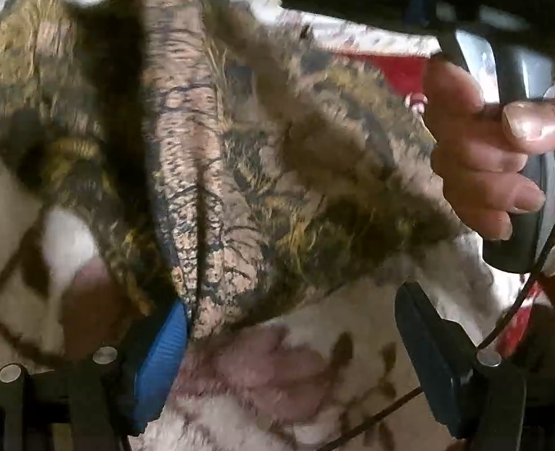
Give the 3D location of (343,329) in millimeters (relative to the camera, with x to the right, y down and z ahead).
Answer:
(40, 65, 210)

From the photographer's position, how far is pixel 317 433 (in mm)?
169

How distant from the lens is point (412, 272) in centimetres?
26.8

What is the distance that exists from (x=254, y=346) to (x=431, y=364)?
10.4cm

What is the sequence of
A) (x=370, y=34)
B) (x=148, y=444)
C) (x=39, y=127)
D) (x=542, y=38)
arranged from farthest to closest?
(x=370, y=34), (x=39, y=127), (x=148, y=444), (x=542, y=38)

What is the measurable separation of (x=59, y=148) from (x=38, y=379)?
11.5cm

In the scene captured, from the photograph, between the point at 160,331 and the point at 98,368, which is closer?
the point at 98,368

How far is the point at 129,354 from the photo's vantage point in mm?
82

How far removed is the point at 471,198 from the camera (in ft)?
0.469

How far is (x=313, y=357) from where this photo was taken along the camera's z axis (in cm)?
18.8

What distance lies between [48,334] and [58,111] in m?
0.107

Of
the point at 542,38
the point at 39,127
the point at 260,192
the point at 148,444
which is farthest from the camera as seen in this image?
the point at 260,192

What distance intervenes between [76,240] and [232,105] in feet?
0.468

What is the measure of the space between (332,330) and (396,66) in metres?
0.519

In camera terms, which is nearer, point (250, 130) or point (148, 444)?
point (148, 444)

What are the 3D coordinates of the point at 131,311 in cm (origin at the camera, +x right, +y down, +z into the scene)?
(-6.5, 3.9, 14.4)

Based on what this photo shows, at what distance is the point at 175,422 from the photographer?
0.130 m

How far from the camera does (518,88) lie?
0.110m

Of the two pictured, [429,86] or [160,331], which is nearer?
[160,331]

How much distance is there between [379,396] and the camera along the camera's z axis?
0.205m

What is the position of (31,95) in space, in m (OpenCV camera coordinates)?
(-0.128, -0.064, 0.140)

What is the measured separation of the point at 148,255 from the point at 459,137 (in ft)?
0.482

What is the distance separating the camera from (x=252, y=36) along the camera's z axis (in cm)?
29.6
